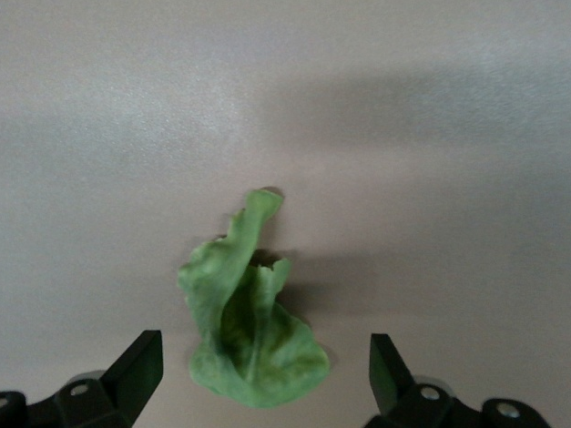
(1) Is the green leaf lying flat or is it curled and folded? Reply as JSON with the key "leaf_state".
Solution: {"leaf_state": "curled and folded"}
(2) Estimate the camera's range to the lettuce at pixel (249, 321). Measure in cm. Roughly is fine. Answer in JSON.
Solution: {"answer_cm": 17}
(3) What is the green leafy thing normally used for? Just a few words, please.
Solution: Eating, such as in salads
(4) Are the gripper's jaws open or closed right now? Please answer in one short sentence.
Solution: The gripper is open, with its two black fingers apart.
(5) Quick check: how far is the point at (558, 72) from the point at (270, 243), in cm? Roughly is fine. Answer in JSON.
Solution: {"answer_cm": 15}
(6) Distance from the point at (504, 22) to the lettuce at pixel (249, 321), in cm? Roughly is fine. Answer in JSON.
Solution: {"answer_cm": 18}
